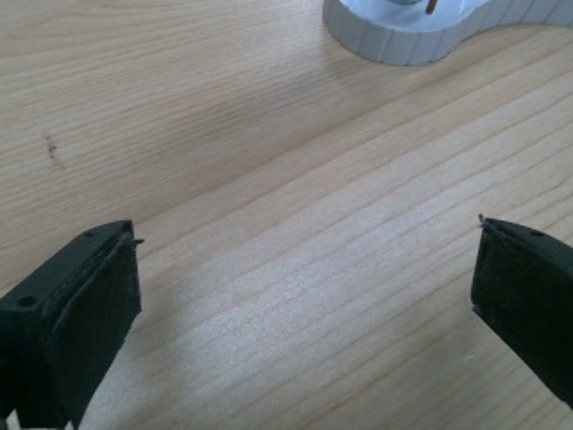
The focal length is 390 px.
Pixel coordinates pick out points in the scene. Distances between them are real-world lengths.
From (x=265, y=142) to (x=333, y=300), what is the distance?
0.191 feet

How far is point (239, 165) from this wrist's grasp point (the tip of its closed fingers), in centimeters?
3.5

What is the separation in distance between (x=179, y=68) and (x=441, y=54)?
102mm

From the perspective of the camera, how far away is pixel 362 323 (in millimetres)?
110

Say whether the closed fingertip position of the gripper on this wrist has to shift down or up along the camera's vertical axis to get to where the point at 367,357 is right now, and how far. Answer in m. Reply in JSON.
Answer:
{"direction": "down", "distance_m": 0.031}

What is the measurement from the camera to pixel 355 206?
0.415ft

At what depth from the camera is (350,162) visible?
0.134 meters

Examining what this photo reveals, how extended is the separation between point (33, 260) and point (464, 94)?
0.160m

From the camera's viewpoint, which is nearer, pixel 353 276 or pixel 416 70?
pixel 353 276

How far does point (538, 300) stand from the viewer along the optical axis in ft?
0.253

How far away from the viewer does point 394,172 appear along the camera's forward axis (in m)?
0.133

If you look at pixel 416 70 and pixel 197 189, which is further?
pixel 416 70

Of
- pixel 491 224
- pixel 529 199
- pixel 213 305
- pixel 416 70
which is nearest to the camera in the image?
pixel 491 224

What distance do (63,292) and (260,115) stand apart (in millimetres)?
96

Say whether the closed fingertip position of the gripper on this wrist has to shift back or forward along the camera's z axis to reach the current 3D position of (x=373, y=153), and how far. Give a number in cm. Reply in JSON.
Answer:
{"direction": "forward", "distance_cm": 2.2}

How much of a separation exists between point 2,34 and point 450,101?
0.178 meters

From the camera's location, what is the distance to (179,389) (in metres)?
0.099

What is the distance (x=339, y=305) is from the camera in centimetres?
11.2

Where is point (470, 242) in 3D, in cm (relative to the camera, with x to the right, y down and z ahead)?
(5.7, 0.9, 12.4)

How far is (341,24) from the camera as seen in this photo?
0.153 meters

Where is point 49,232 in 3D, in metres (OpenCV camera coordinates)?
(-0.073, 0.005, 0.115)

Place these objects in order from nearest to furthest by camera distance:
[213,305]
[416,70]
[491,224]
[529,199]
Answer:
[491,224] → [213,305] → [529,199] → [416,70]

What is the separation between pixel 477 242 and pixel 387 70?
74mm

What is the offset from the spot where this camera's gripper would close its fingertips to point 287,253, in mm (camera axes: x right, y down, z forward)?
(-3, 4, 4)

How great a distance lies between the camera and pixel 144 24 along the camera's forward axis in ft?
0.515

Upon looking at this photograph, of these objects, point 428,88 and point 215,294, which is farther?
point 428,88

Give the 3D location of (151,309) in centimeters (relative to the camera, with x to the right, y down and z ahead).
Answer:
(-3.8, 2.7, 10.8)
